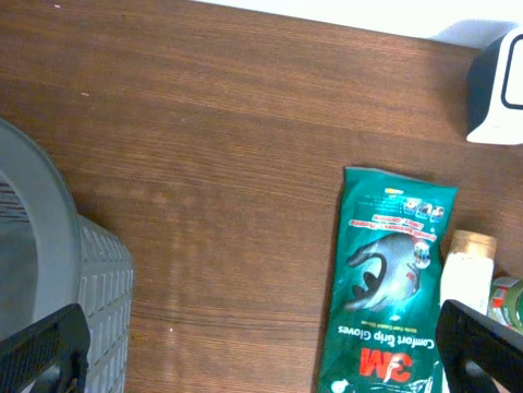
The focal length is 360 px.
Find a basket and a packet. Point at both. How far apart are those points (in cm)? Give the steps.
Basket: at (15, 258), depth ≈ 39.7 cm
Packet: at (380, 358), depth ≈ 40.4 cm
Offset across the image ≈ 43.1 cm
Depth offset = 40.4 − 39.7 = 0.7 cm
Distance = √(offset across the image² + depth offset²) = √(43.1² + 0.7²) = 43.1 cm
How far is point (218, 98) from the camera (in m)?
0.462
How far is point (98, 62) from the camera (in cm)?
45.6
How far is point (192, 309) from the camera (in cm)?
41.8
